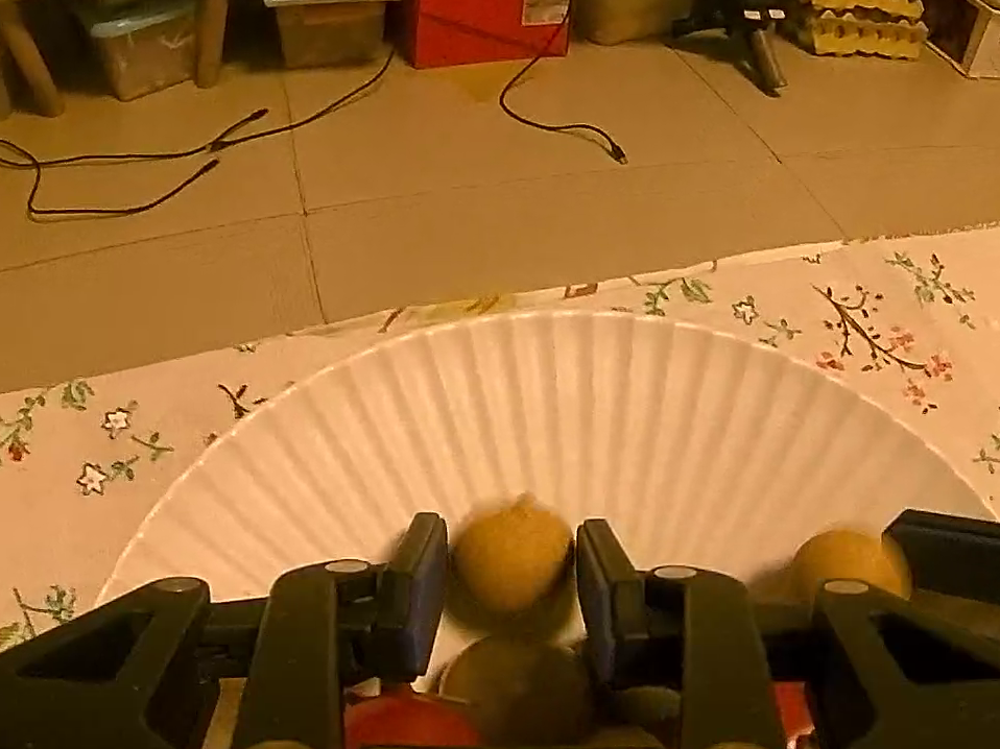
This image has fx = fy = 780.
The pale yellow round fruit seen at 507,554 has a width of 2.0 centimeters.
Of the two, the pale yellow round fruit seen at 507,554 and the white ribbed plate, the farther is the white ribbed plate.
